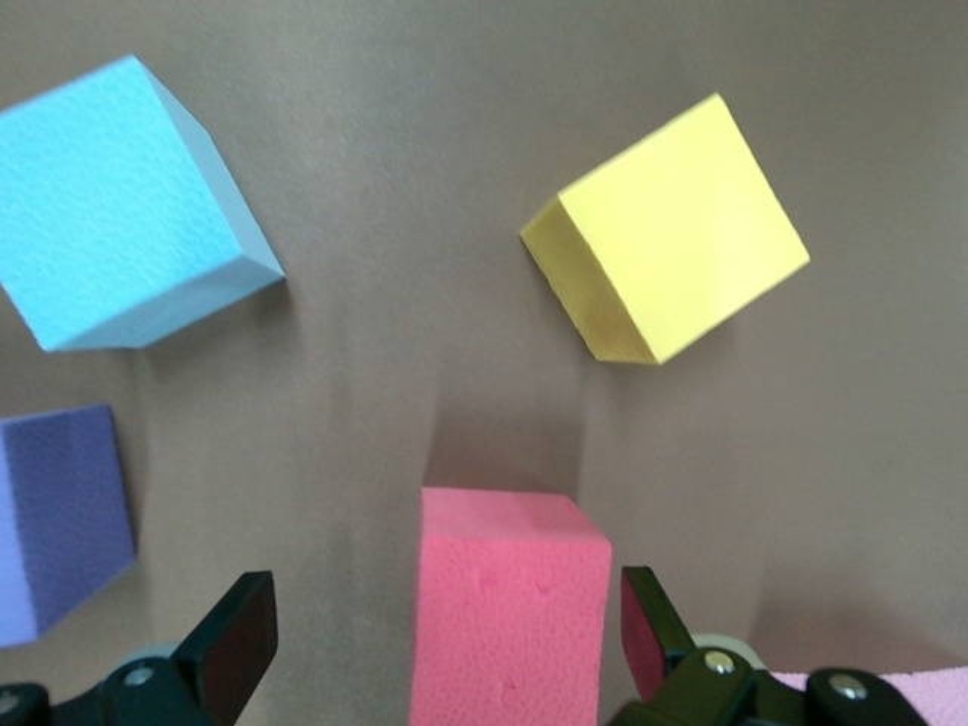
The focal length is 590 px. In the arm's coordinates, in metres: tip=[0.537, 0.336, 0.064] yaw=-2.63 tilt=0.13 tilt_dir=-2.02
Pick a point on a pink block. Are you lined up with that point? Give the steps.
Pink block: at (516, 566)
Spot straight below the gripper: (446, 561)
Gap right in the image ≈ 0.021 m
Gap up in the image ≈ -0.003 m
Image right, in the arm's axes = (cos(yaw), sin(yaw)) = (cos(-2.63), sin(-2.63)) = (-0.872, -0.490)
Image up, in the arm's axes = (-sin(yaw), cos(yaw)) = (0.490, -0.872)
Move = gap right × image right + gap up × image up = 0.021 × (-0.872, -0.490) + (-0.003) × (0.490, -0.872) = (-0.020, -0.008) m
New position = tip + move = (0.537, 0.336) + (-0.020, -0.008) = (0.517, 0.328) m
Length of the move = √((-0.020)² + (-0.008)²) = 0.022 m
Lined up (within 0.02 m)? 0.022 ≥ 0.02, so no
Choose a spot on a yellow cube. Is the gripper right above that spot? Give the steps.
Yellow cube: at (673, 235)
Spot straight below the gripper: (446, 561)
Gap right in the image ≈ 0.071 m
Gap up in the image ≈ 0.098 m
Image right, in the arm's axes = (cos(yaw), sin(yaw)) = (cos(-2.63), sin(-2.63)) = (-0.872, -0.490)
Image up, in the arm's axes = (-sin(yaw), cos(yaw)) = (0.490, -0.872)
Move = gap right × image right + gap up × image up = 0.071 × (-0.872, -0.490) + 0.098 × (0.490, -0.872) = (-0.014, -0.120) m
New position = tip + move = (0.537, 0.336) + (-0.014, -0.120) = (0.523, 0.216) m
Length of the move = √((-0.014)² + (-0.120)²) = 0.121 m
Lined up (within 0.02 m)? 0.121 ≥ 0.02, so no
